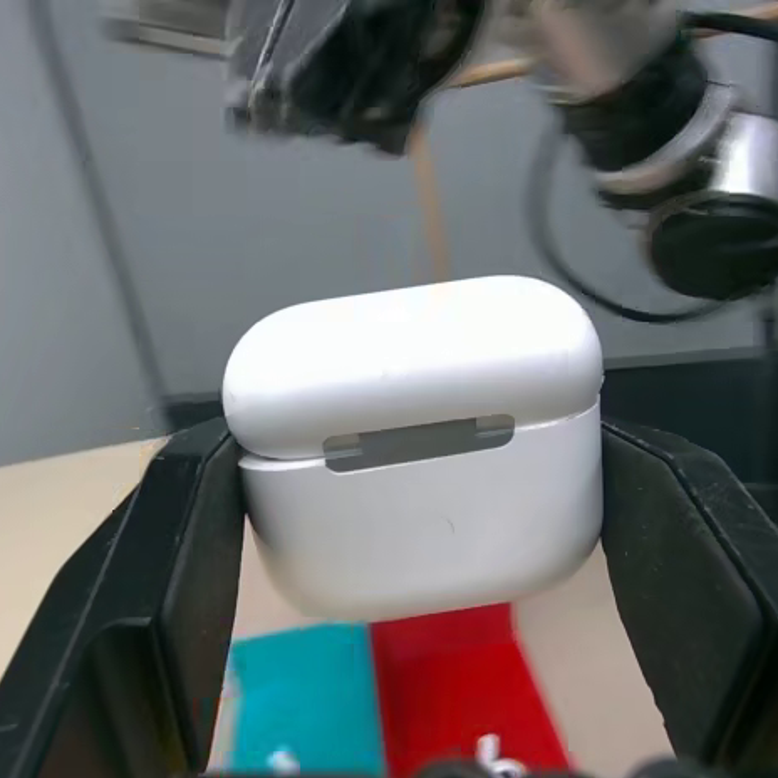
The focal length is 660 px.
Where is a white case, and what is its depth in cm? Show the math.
Position in the image: (414, 443)
Edges: (244, 476), (599, 423)
Size in the image = √((599 − 244)² + (476 − 423)²) = 359 px
Real size ≈ 4.7 cm
Distance from the camera = focal length × real size / size in the image = 660 × 4.7 / 359 = 8.6 cm
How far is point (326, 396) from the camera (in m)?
0.081
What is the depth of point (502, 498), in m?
0.087
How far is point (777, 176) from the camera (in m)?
0.283
